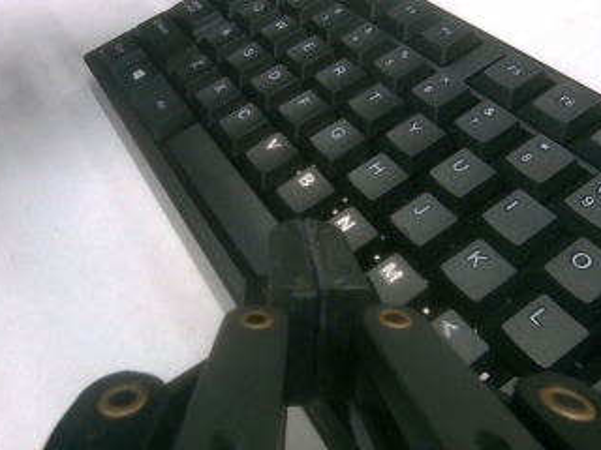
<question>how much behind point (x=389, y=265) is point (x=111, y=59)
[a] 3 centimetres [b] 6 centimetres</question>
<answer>b</answer>
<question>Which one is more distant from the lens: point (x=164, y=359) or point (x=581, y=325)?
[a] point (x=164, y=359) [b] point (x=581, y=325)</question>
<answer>a</answer>
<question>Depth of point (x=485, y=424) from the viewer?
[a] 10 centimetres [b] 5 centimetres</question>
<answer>b</answer>
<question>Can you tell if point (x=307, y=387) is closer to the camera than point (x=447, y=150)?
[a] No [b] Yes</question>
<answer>b</answer>
